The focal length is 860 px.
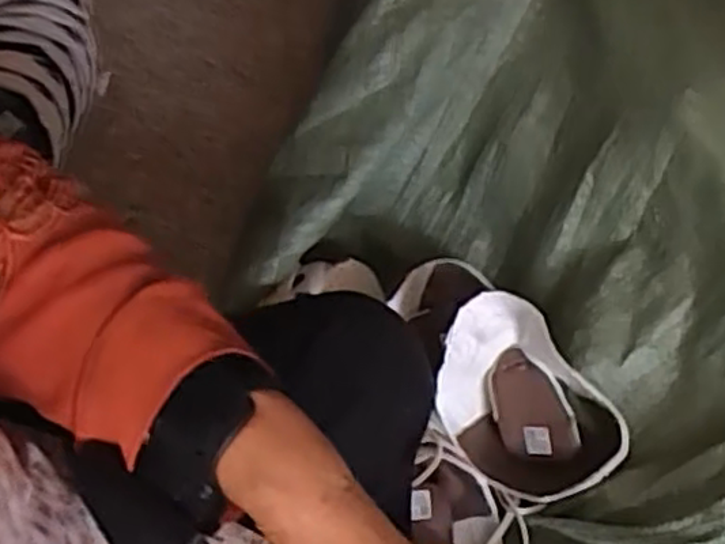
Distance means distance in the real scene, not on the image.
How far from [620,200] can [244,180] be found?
1.445 feet

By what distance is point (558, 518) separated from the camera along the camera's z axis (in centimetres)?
77.7

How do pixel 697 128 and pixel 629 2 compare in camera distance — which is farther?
pixel 629 2

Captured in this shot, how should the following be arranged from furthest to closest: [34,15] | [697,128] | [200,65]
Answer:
[200,65] > [34,15] > [697,128]

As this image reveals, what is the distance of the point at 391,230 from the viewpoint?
972 millimetres

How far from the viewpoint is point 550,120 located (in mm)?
871

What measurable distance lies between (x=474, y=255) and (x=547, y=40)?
0.779 ft

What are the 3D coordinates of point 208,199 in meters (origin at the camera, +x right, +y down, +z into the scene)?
(-0.180, -0.086, 1.024)

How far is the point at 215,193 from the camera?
3.364 ft

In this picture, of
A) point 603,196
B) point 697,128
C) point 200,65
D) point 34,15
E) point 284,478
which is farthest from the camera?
point 200,65

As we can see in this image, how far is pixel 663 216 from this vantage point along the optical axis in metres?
0.804

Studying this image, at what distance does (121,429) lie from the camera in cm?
34.2

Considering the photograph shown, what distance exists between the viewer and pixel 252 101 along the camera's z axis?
115.9cm

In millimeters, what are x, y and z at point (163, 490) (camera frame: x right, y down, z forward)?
(-77, 85, 340)

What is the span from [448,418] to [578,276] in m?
0.189

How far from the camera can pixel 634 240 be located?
82.4 centimetres

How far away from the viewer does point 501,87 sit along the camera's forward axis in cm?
88.5

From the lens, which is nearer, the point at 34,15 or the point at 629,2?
the point at 629,2

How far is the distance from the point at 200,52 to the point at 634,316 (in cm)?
70.3

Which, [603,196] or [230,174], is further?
[230,174]

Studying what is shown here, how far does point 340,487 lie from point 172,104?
946mm

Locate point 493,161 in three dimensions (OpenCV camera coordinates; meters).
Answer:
(0.139, -0.118, 0.910)

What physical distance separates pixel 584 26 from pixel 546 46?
0.041m
